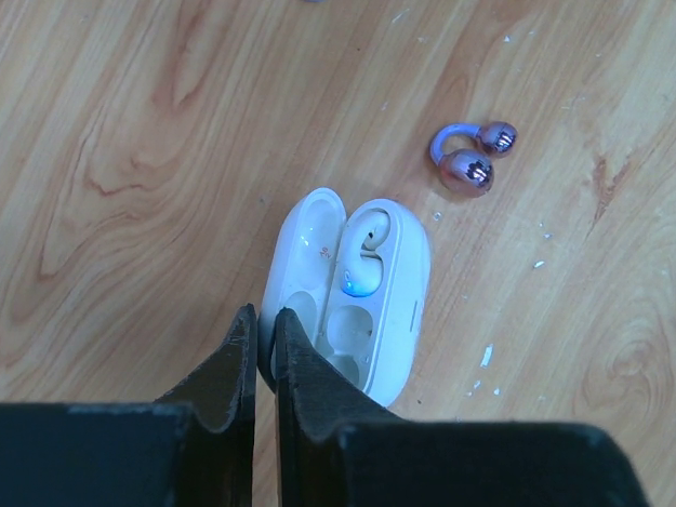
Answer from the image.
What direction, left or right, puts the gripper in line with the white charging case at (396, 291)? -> Right
